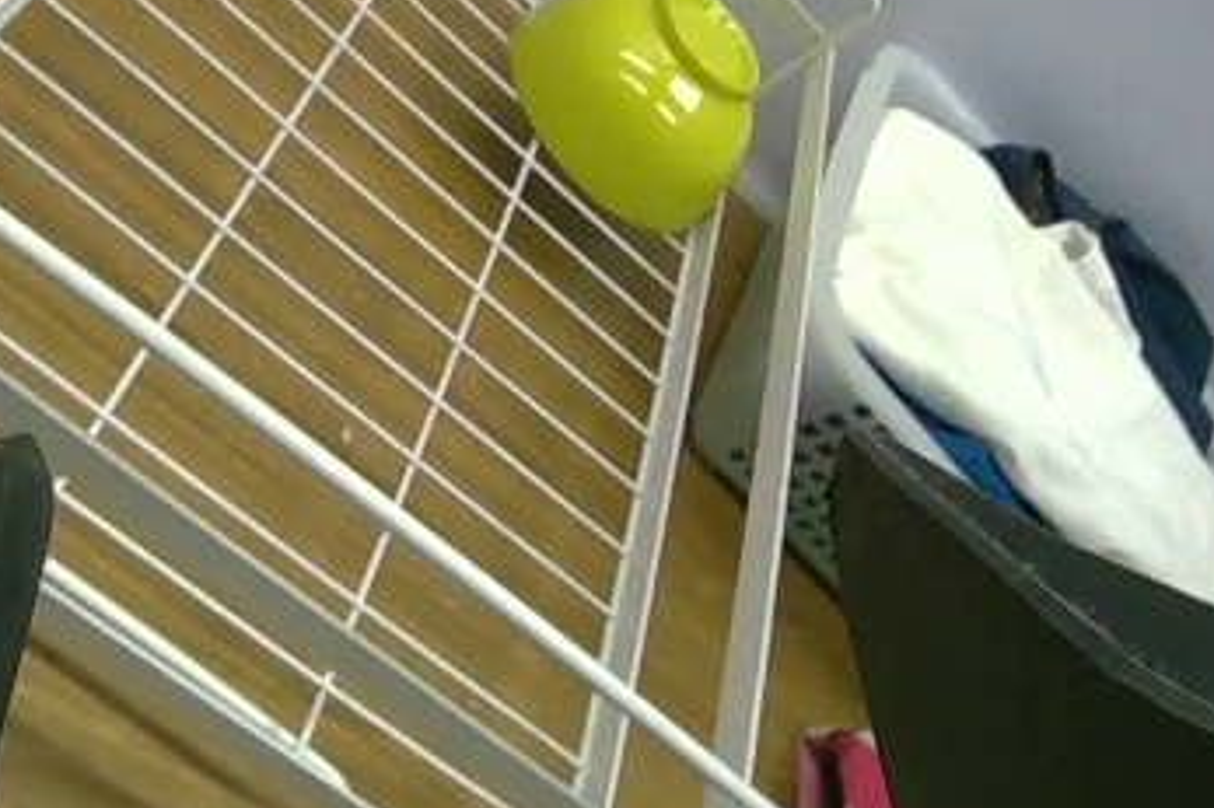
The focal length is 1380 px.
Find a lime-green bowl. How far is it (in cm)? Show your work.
Position in the image: (631, 68)
Opposite edges: (555, 0), (733, 178)
Span in the image = sqrt((733 - 555)^2 + (178 - 0)^2) = 252 px
Real span ≈ 9.9 cm
Depth = focal length * real span / span in the image = 1380 * 9.9 / 252 = 54.2 cm
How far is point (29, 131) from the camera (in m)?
0.43
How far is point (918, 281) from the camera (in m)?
0.55
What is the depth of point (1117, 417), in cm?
62.2
